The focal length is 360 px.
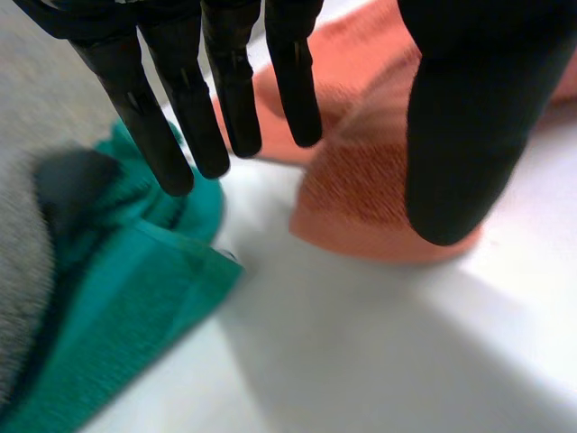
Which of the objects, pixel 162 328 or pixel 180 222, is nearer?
pixel 162 328

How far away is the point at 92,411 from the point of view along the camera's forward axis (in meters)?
0.155

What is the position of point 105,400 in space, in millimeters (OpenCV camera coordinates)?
(-82, 81, 157)

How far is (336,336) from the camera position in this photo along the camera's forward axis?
13.9 cm

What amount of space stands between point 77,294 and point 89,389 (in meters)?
0.056

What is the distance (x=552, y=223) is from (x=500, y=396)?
70 millimetres

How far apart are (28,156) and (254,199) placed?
130 mm

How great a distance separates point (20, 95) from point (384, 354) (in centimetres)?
59.6

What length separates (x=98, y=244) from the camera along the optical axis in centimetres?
21.8

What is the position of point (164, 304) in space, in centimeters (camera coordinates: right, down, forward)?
(-5.8, 3.9, 16.3)

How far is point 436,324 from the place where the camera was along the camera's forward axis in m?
0.127

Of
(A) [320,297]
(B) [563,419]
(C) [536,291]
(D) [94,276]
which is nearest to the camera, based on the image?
(B) [563,419]

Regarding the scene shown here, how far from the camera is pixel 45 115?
0.516 m

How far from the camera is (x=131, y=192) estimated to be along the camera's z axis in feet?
0.719

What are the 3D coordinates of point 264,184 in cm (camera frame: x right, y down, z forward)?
(-1.6, -2.3, 23.6)

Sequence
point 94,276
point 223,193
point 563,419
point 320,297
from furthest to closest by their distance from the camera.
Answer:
point 223,193 > point 94,276 > point 320,297 > point 563,419

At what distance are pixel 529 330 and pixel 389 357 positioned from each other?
0.046m

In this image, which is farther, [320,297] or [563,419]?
[320,297]

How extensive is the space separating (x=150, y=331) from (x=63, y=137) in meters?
0.505

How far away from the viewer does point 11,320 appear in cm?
15.4

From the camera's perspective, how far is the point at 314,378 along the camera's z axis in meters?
0.132

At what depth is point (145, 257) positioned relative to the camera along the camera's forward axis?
0.614 ft

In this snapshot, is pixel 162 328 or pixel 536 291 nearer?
pixel 536 291
